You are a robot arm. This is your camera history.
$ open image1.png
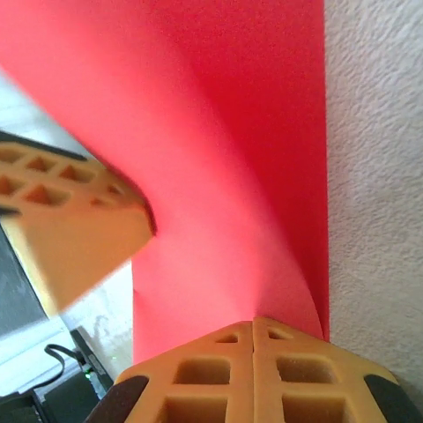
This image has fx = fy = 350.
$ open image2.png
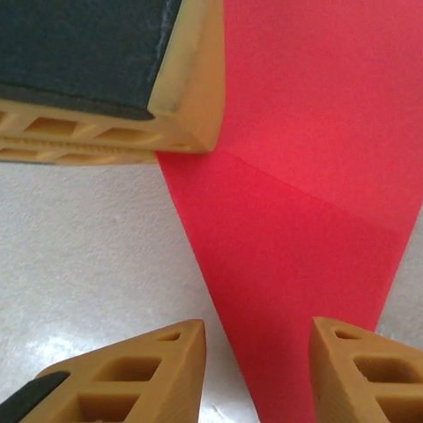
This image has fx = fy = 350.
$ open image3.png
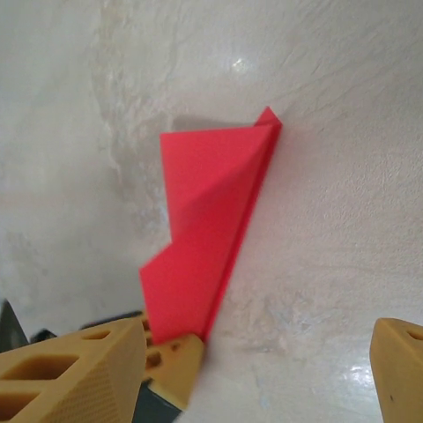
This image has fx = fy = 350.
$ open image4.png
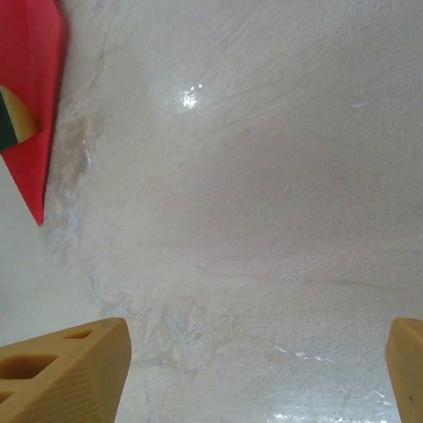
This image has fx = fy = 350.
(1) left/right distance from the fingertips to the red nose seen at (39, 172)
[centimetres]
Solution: left 15.8 cm
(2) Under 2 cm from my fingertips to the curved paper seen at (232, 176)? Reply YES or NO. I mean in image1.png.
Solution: NO
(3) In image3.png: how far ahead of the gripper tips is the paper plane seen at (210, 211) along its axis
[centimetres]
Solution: approximately 10.4 cm
